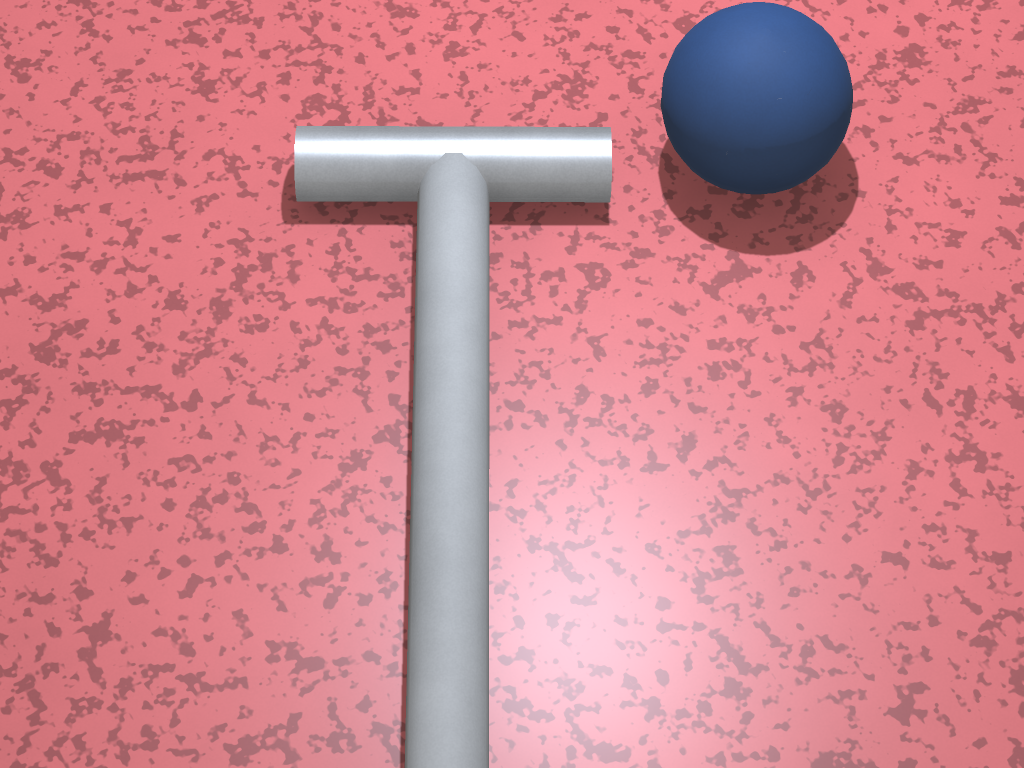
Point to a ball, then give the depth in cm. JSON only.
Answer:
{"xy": [756, 98], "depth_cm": 81.0}

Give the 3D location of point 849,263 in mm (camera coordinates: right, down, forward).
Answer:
(118, -42, 844)

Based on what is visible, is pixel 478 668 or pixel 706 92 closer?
pixel 478 668

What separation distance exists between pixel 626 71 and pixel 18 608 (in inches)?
11.94

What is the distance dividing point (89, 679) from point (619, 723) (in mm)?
164

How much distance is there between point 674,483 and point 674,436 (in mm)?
19

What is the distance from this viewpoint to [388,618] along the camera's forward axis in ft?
2.490

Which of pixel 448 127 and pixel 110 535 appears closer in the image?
pixel 110 535

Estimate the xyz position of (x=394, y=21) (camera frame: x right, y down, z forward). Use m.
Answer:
(-0.044, -0.136, 0.908)

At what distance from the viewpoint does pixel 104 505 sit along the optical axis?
2.566 feet

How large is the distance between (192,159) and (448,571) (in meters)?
0.211

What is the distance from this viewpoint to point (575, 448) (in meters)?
0.797

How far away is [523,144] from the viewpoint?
83.9 centimetres

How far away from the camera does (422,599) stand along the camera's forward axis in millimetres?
737

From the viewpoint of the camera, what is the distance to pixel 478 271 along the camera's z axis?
81.2 cm

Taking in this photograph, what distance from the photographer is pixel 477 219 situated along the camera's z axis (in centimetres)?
82.4

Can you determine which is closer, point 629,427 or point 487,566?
point 487,566

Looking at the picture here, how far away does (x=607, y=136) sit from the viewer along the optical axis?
2.760ft
